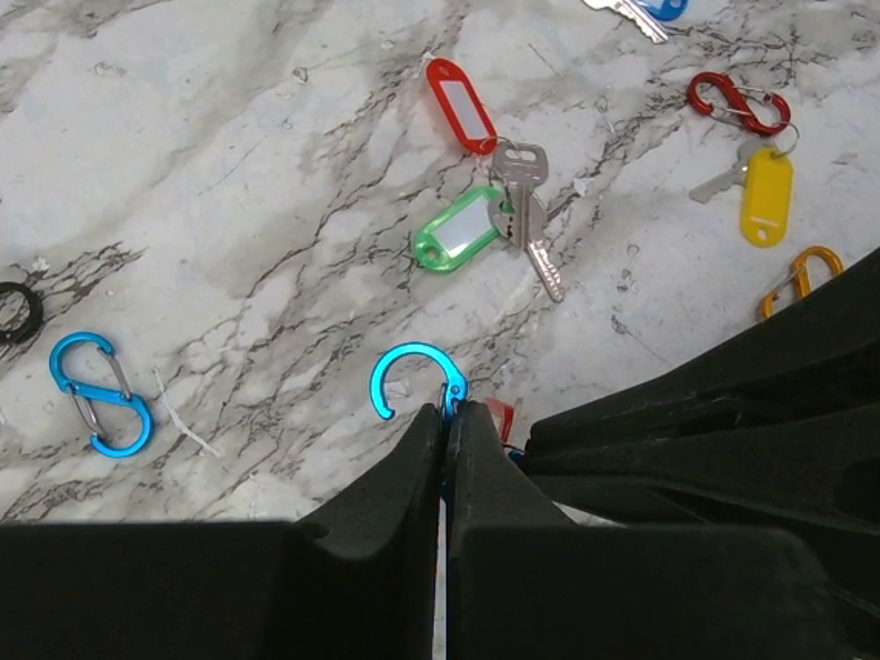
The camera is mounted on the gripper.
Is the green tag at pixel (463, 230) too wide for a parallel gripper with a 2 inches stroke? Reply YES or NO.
NO.
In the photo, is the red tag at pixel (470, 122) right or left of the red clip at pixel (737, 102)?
Left.
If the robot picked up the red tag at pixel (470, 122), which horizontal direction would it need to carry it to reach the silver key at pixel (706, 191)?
Right.
